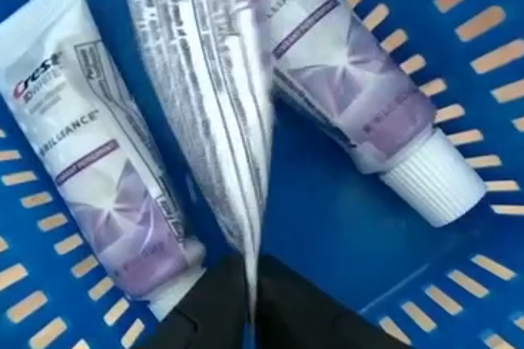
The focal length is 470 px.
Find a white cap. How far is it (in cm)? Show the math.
Position in the image: (435, 182)
Edge pixels: (411, 154), (461, 215)
Size in pixels = sqrt((461 - 411)^2 + (215 - 154)^2) = 79 px
Actual size ≈ 1.8 cm
Depth = focal length * actual size / size in pixels = 470 * 1.8 / 79 = 10.7 cm
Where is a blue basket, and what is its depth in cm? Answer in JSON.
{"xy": [521, 286], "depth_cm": 9.7}
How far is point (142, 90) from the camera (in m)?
0.121
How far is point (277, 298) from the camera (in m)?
0.081
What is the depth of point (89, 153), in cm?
10.7
